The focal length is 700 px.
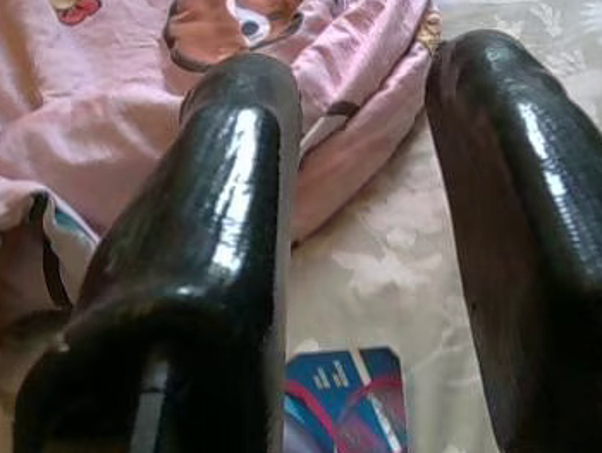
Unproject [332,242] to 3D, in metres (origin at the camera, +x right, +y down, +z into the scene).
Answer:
(0.022, 0.010, 0.476)

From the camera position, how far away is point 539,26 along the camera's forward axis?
0.593 m

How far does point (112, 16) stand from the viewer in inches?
25.37

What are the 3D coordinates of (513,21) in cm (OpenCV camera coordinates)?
(19.5, -18.8, 60.2)

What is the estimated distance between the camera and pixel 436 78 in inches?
3.76

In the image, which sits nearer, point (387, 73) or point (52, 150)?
point (52, 150)

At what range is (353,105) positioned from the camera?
1.593 ft

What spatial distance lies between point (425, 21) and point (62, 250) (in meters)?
0.341

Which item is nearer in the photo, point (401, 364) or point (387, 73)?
point (401, 364)

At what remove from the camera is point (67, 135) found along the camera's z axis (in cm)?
43.8

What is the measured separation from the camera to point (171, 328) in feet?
0.230

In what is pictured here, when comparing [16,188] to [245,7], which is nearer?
[16,188]

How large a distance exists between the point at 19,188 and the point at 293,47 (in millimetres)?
247

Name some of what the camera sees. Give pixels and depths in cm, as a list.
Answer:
- book (341,434): 38.5 cm

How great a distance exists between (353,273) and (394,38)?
0.634 feet

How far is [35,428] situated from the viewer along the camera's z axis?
7.3 centimetres

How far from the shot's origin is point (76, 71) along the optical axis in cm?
58.8

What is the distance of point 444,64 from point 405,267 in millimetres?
371
